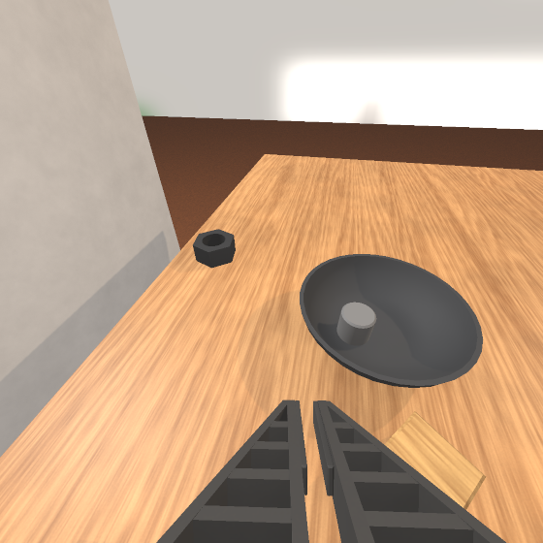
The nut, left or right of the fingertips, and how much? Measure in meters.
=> left: 0.077 meters
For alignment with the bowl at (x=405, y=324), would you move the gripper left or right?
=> right
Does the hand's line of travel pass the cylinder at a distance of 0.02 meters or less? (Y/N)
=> N
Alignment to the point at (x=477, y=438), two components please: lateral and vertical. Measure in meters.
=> right: 0.101 meters / down: 0.042 meters
